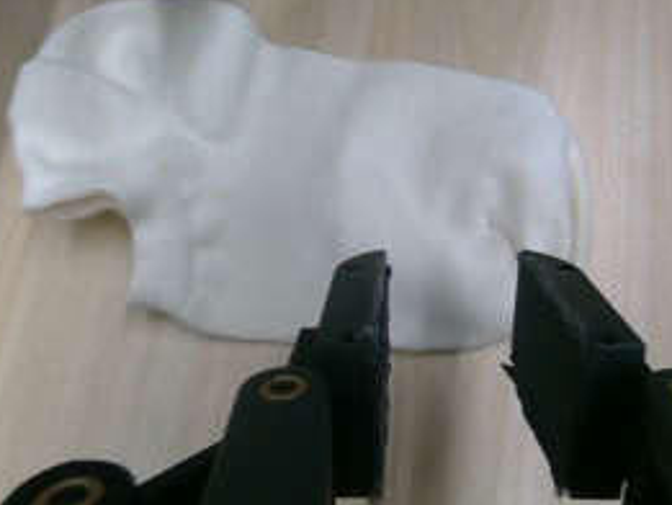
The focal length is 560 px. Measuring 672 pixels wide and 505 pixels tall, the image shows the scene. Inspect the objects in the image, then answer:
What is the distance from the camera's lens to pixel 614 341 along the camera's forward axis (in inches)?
2.76

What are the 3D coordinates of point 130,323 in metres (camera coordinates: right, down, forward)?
(-0.052, 0.018, 0.151)

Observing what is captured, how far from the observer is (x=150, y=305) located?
14.8cm

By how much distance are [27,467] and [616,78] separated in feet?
0.63

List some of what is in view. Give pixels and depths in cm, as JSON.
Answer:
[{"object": "sock", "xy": [348, 222], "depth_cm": 15.4}]

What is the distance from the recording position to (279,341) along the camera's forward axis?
0.480ft

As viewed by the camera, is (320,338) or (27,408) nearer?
(320,338)

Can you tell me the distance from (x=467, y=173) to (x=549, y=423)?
86mm

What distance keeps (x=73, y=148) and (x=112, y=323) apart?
4.7 cm

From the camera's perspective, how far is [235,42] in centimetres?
17.2

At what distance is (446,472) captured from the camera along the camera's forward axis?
13.4 cm

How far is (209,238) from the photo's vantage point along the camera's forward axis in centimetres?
15.5

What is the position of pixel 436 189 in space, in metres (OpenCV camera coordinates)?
(0.028, -0.018, 0.154)

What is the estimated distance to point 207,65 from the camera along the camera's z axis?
17.0cm

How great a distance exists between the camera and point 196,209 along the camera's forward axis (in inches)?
6.20

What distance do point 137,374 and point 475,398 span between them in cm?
8.5

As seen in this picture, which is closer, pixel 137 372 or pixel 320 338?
pixel 320 338

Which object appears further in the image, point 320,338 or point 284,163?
point 284,163
